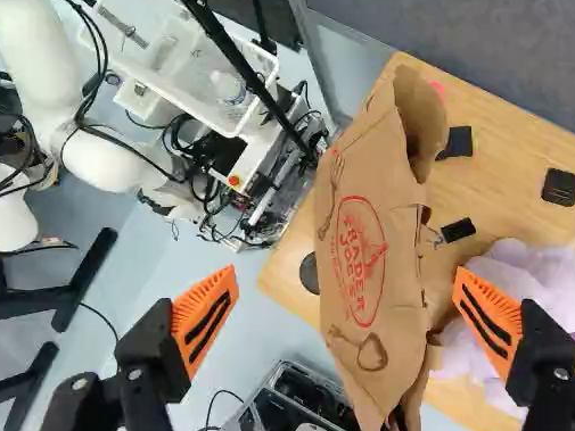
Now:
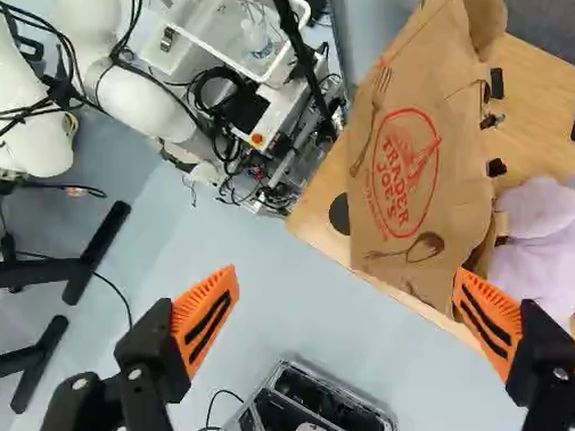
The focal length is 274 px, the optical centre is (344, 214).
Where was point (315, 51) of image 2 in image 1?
[292, 92]
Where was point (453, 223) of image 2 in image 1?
[394, 342]
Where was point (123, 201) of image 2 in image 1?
[110, 228]
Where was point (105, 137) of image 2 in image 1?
hidden
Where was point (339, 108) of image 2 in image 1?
[322, 139]
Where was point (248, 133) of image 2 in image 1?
[225, 175]
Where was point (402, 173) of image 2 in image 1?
[360, 257]
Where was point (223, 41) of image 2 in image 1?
[197, 88]
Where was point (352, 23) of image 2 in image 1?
[330, 61]
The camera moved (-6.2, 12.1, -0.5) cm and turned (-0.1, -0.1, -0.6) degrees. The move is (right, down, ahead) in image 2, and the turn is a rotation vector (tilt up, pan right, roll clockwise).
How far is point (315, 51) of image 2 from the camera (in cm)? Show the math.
Match in image 1: (292, 92)
Lens distortion: small
With the camera's turn undone = (292, 92) rotated by (0.1, 0.1, 0.6) degrees = (294, 91)
Parallax in y = 91 − 51 = 40 px
Pixels from centre = 91 − 214 = -123 px
Depth = (focal length × move down − pixels from centre × move ahead) / parallax = (274 × 12.1 − (-123) × (-0.5)) / 40 = (3315.4 − 61.5) / 40 = 3253.9 / 40 = 81.3 cm
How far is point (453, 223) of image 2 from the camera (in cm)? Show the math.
Match in image 1: (394, 342)
Lens distortion: small
With the camera's turn undone = (394, 342) rotated by (0.1, 0.1, 0.6) degrees = (393, 342)
Parallax in y = 342 − 223 = 119 px
Pixels from centre = 342 − 214 = 128 px
Depth = (focal length × move down − pixels from centre × move ahead) / parallax = (274 × 12.1 − 128 × (-0.5)) / 119 = (3315.4 − (-64)) / 119 = 3379.4 / 119 = 28.4 cm
